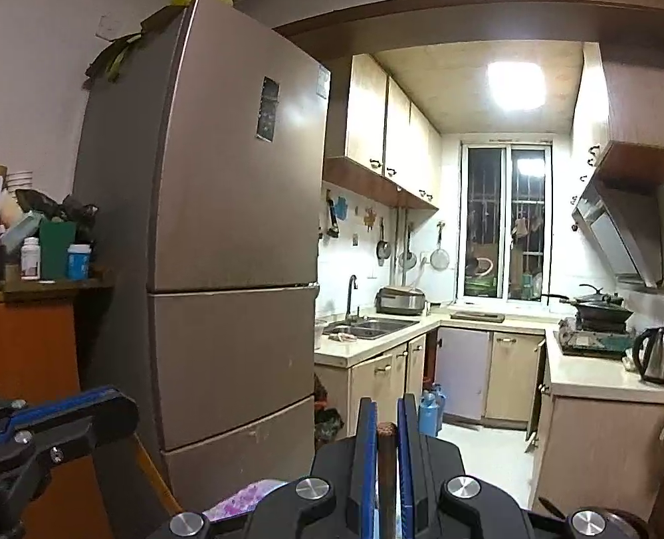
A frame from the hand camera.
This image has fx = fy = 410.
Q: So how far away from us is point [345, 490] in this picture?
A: 8 centimetres
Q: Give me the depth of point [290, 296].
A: 113 centimetres
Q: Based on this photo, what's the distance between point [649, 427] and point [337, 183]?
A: 210 centimetres
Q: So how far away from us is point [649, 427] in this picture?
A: 103 centimetres
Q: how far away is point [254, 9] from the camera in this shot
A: 155 centimetres
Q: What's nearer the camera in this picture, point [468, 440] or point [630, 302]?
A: point [630, 302]
